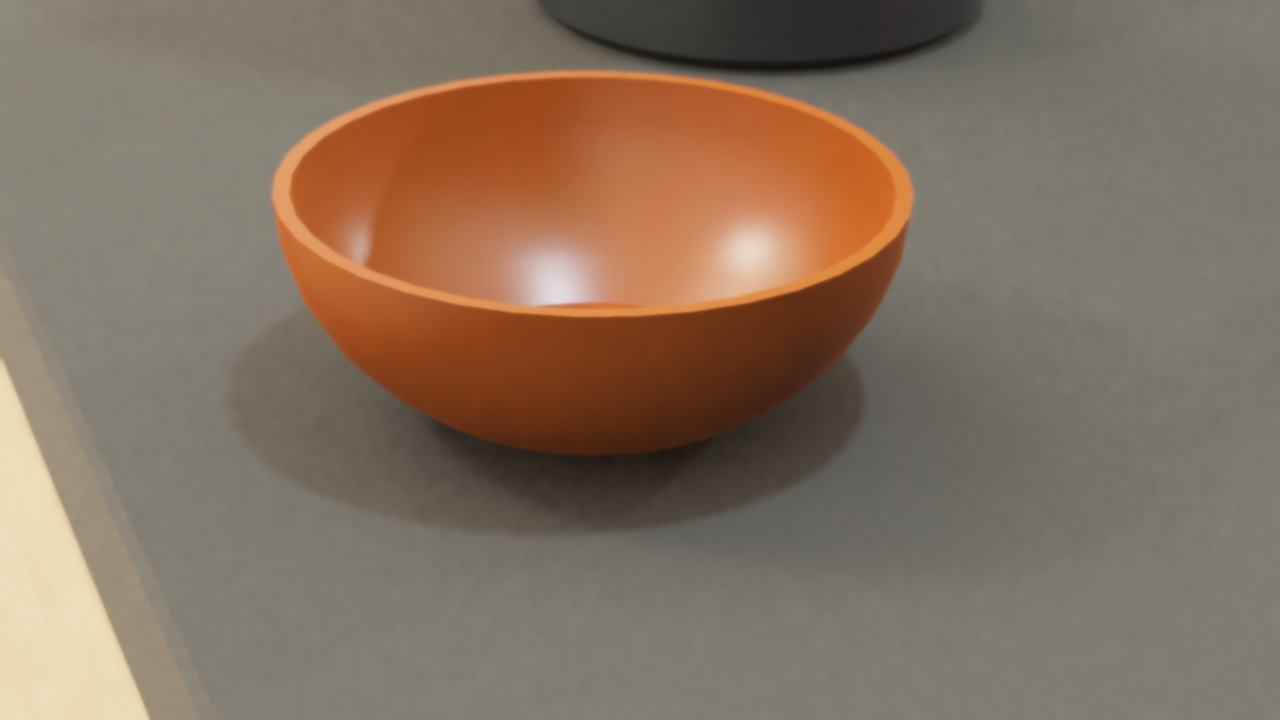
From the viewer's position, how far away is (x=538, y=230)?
68.0 centimetres

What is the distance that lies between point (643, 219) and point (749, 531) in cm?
10.0

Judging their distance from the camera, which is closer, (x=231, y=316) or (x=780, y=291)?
(x=780, y=291)

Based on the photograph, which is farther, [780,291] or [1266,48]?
[1266,48]

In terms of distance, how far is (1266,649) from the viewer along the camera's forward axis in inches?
22.30

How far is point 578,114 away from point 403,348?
0.102 m

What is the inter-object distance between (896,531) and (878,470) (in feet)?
0.075

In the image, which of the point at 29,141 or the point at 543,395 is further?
the point at 29,141

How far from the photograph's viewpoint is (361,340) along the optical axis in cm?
60.3

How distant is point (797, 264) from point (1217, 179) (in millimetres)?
128

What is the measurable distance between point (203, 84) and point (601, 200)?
144 millimetres

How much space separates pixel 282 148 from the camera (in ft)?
2.481

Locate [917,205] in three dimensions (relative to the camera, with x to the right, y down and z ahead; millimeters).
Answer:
(58, -32, 732)

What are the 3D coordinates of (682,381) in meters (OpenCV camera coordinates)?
(0.007, 0.004, 0.590)

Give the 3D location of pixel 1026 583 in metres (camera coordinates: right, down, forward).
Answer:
(0.064, 0.037, 0.585)

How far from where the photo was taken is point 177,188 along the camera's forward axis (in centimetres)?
73.5

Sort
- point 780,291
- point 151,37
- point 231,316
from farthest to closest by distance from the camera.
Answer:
point 151,37 → point 231,316 → point 780,291

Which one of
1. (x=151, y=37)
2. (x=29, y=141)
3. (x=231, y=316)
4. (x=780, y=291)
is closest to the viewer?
(x=780, y=291)

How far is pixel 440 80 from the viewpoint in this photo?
0.795 metres

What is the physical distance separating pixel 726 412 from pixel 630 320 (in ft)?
0.107

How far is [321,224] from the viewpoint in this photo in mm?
647

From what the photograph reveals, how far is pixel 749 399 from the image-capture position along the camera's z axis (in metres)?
0.603

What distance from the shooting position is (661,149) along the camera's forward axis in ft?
2.237
